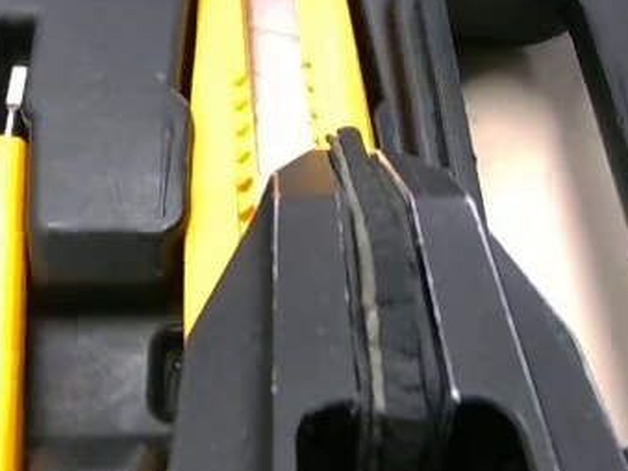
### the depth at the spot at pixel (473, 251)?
66 millimetres

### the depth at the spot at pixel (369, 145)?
115 millimetres

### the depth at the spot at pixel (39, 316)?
109 millimetres

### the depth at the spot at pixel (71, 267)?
108 millimetres

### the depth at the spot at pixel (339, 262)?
65 millimetres

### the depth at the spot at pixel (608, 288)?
125 millimetres

